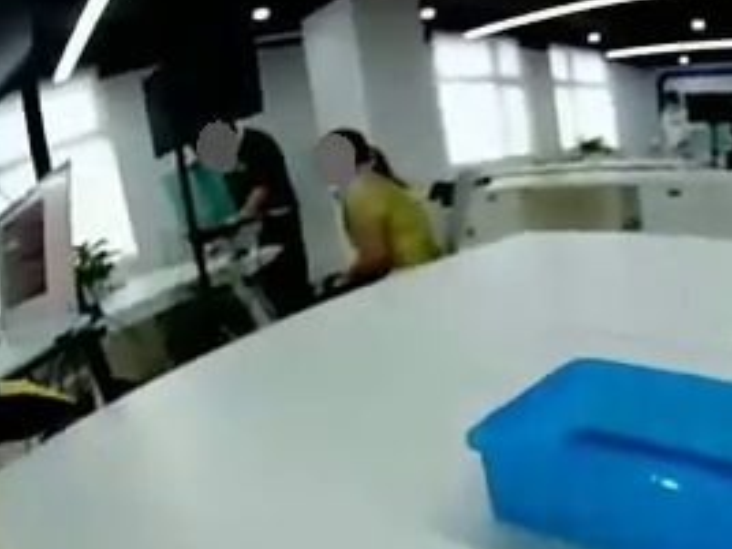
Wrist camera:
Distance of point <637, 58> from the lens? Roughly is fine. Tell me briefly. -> Roughly 543 centimetres from the viewpoint.
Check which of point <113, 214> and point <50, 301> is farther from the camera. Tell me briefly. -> Looks like point <113, 214>.
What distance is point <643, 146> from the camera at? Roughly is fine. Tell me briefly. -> Its depth is about 553 centimetres.
